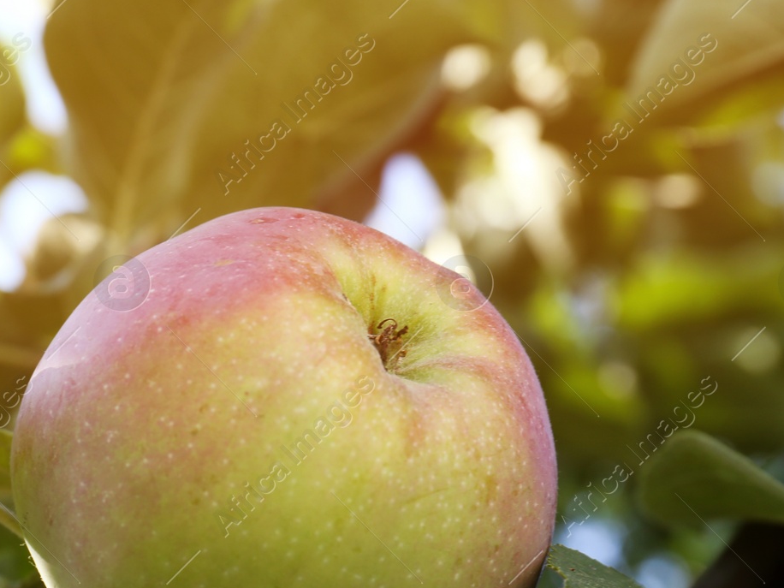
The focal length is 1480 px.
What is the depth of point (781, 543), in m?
0.32
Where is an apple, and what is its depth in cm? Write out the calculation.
Location: (284, 475)
Opposite edges: (21, 409), (547, 537)
Apparent size = √((547 - 21)² + (537 - 409)²) = 541 px
Actual size ≈ 7.7 cm
Depth = focal length · actual size / apparent size = 1480 · 7.7 / 541 = 21.1 cm
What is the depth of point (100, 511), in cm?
20.9
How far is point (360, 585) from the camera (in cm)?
20.6
